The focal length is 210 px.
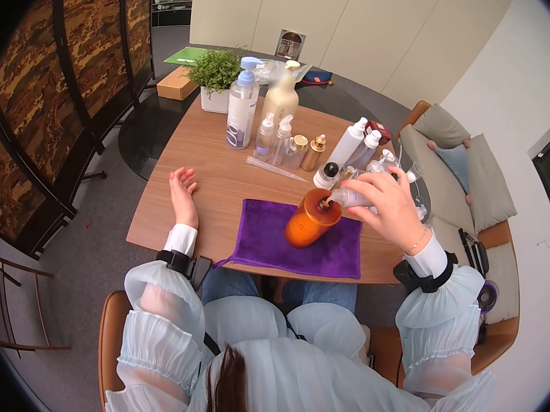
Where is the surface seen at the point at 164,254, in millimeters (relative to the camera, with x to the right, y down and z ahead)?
(-199, 87, 334)

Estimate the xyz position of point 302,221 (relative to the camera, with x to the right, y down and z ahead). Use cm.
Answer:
(4.7, 2.7, 35.7)

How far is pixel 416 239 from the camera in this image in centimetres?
24.1

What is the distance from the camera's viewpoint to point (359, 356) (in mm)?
476

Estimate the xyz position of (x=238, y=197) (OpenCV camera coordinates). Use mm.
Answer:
(-84, -19, 476)

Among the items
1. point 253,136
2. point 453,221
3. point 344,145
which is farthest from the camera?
point 453,221

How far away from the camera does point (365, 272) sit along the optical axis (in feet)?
1.462

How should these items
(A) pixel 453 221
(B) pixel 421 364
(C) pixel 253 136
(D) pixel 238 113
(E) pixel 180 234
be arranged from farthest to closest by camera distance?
(A) pixel 453 221, (C) pixel 253 136, (D) pixel 238 113, (E) pixel 180 234, (B) pixel 421 364

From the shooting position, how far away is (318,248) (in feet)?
1.472

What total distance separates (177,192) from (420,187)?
78.6 cm

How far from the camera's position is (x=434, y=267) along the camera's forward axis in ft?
0.752

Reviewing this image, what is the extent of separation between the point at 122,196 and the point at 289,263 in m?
1.148

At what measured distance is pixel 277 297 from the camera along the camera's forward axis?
88.6 centimetres

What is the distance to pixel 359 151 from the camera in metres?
0.506

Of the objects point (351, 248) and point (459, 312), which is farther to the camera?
point (351, 248)

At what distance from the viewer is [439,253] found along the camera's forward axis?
236mm

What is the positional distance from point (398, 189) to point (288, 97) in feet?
1.035

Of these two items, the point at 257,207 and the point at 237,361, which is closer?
the point at 237,361

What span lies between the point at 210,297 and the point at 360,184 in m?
0.440

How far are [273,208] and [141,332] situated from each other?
0.364 metres

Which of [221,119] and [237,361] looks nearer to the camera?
[237,361]

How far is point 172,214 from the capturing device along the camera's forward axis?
403 mm

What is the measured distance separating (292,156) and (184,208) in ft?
0.946
